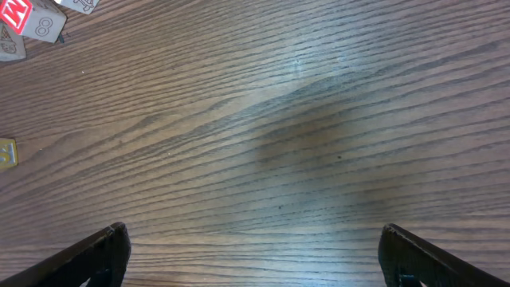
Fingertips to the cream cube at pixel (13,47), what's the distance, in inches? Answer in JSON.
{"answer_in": 12.5}

